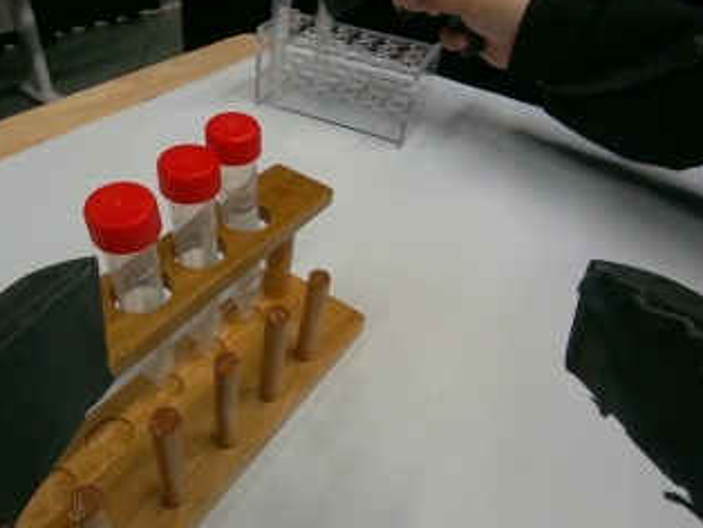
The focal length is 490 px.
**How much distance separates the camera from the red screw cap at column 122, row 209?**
Somewhere near 13.9 centimetres.

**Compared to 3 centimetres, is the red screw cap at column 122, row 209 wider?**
no

